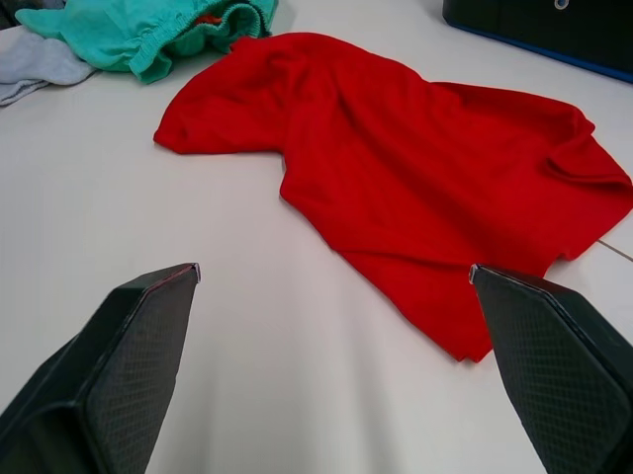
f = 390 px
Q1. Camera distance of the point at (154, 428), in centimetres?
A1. ~7.4 cm

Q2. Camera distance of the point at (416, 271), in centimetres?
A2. ~23.5 cm

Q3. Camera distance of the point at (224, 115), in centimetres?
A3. ~35.7 cm

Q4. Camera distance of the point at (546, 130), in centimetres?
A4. ~31.5 cm

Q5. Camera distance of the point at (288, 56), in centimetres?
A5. ~37.8 cm

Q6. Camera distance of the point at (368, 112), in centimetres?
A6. ~34.5 cm

